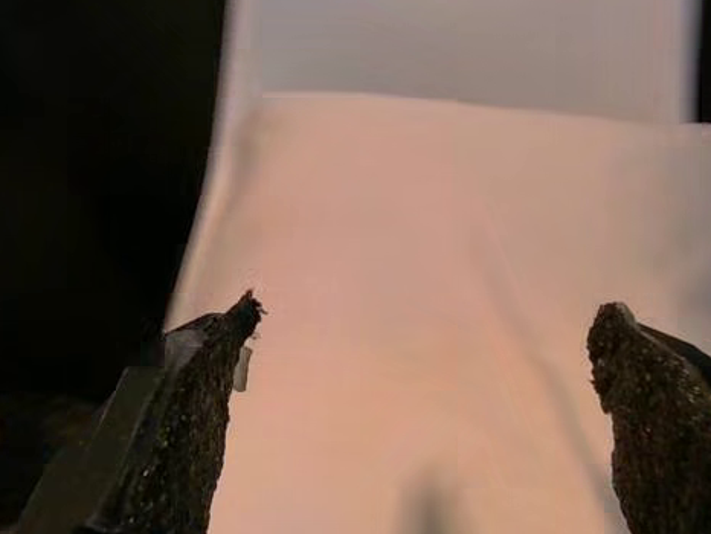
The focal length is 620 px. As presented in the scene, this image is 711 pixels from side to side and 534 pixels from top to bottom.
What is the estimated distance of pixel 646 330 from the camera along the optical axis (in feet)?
0.32

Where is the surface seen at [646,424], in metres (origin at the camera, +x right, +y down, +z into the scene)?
(0.044, 0.024, 0.095)

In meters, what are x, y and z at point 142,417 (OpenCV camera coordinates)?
(-0.026, 0.019, 0.077)

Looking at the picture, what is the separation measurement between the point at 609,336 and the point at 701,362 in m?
0.02

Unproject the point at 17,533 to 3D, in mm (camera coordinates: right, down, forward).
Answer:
(-37, 29, 69)

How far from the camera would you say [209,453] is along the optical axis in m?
0.10

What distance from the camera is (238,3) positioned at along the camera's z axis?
49.6 centimetres

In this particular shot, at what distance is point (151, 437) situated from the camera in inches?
2.94

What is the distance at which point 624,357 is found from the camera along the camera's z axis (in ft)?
0.33

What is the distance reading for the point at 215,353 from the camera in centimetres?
9.7

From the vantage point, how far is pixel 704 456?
7.9 cm

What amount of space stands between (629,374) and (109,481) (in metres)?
0.08

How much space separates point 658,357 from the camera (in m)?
0.09

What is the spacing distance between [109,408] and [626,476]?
0.08m

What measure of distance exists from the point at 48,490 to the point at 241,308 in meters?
0.05

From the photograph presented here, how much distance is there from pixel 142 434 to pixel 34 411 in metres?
0.93

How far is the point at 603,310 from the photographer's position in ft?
0.37
